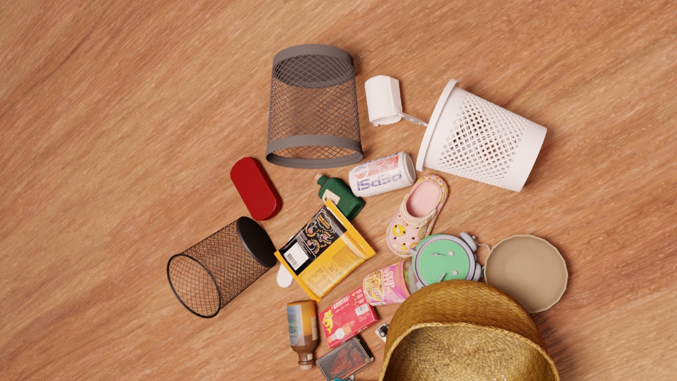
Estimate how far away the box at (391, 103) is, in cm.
107.9
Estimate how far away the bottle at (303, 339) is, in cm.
114.7
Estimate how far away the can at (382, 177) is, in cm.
108.9
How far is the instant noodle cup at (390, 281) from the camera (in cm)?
105.9
